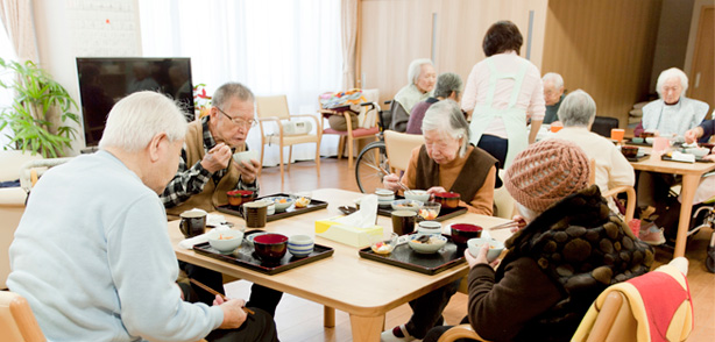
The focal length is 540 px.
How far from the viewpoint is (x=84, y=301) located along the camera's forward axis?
110 cm

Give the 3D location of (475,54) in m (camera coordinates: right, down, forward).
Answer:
(1.37, -1.35, 6.20)

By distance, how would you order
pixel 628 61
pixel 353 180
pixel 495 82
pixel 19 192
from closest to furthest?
pixel 19 192, pixel 495 82, pixel 353 180, pixel 628 61

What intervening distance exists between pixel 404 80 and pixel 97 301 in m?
6.14

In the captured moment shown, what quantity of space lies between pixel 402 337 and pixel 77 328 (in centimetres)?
142

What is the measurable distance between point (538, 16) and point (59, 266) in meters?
5.43

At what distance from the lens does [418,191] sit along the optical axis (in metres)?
2.25

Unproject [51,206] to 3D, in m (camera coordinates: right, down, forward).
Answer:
(-0.64, 0.07, 1.12)

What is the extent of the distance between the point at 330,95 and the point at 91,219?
5402 mm

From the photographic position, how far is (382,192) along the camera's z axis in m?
2.22

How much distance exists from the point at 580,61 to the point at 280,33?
3.64m

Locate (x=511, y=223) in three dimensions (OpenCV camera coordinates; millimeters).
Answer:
(522, 179, 1813)

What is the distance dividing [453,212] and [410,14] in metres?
5.17

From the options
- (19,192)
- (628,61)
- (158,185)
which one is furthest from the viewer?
(628,61)

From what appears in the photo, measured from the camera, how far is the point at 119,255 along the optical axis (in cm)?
108

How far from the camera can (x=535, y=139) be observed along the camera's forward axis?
369 centimetres

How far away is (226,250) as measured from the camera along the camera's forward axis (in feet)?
5.17

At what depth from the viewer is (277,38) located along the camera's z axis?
6539 mm

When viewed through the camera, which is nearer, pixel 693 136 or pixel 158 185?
pixel 158 185

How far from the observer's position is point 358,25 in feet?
24.1

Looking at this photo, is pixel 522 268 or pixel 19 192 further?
pixel 19 192

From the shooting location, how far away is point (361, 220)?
1.80 meters

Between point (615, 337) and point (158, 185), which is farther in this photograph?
point (158, 185)
